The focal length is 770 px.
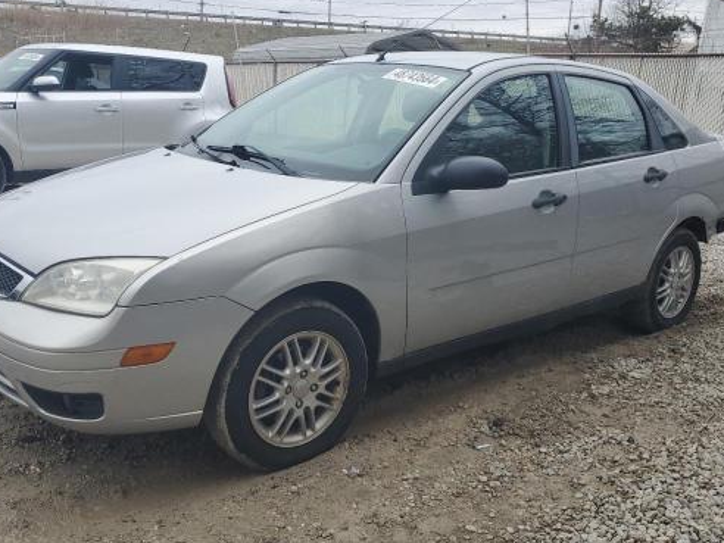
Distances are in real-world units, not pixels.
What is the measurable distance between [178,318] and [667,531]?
2.00 metres

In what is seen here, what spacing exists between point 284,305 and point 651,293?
2.85 metres

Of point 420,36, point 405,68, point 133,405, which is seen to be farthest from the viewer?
point 420,36

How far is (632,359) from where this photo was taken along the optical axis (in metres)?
4.68

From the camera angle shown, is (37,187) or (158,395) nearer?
(158,395)

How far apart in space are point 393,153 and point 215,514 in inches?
68.4

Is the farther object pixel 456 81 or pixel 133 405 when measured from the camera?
pixel 456 81

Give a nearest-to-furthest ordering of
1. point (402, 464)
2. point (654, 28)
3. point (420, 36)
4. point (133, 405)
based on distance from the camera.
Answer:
point (133, 405), point (402, 464), point (420, 36), point (654, 28)

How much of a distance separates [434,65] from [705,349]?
250 cm

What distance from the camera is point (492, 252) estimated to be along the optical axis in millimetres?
3784

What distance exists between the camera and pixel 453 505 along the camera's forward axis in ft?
10.1

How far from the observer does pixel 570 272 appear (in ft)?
14.0

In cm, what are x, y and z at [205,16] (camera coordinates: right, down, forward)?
(-1168, -1896, 5777)

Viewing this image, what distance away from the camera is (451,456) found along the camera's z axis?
3449 mm

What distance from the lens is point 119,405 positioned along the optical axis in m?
2.82

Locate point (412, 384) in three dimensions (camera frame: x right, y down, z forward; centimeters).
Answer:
(28, 62, 422)

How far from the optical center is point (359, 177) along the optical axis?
136 inches

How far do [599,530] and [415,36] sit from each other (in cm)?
1604

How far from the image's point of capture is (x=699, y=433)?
12.2 feet

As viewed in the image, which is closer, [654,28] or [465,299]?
[465,299]

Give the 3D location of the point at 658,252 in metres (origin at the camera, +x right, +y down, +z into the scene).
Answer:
(1.88, -0.12, 4.89)

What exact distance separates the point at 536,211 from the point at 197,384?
6.51 feet

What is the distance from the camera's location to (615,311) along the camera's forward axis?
517 centimetres
